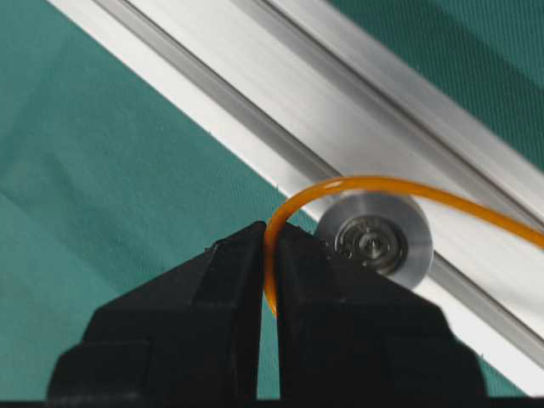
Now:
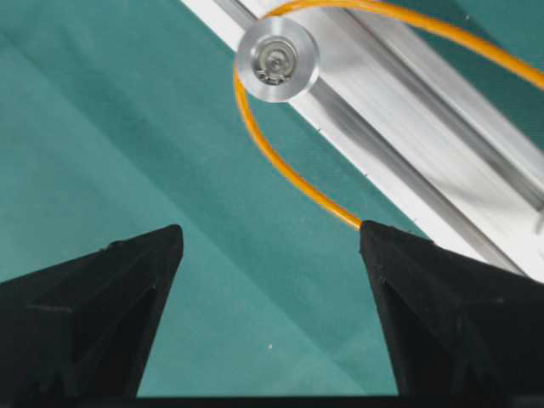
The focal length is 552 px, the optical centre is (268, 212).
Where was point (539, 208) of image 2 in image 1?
out of view
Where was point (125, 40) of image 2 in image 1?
[133, 171]
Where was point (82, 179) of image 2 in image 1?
hidden
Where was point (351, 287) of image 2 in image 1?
out of view
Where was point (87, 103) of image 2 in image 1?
[89, 249]
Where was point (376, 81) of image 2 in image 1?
[493, 235]
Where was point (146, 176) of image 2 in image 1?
hidden
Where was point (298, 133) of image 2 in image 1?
hidden
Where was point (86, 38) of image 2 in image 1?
[82, 170]
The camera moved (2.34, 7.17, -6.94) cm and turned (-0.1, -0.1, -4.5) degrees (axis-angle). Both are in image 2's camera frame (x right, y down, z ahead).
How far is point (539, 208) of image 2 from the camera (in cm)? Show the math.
In image 1: out of view, so can't triangulate
Depth by eye ≈ 24.0 cm
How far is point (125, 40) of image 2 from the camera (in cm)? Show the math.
In image 1: (133, 171)
Lens distortion: small
Without the rotation = (133, 171) rotated by (0.1, 0.1, 4.5) degrees = (138, 160)
Parallax in y = 160 - 40 = 120 px
Pixels from centre = 160 - 212 = -52 px
Depth = (focal length × move down - pixels from centre × move ahead) / parallax = (552 × 7.17 - (-52) × (-6.94)) / 120 = (3957.84 - 360.88) / 120 = 3596.96 / 120 = 30.0 cm
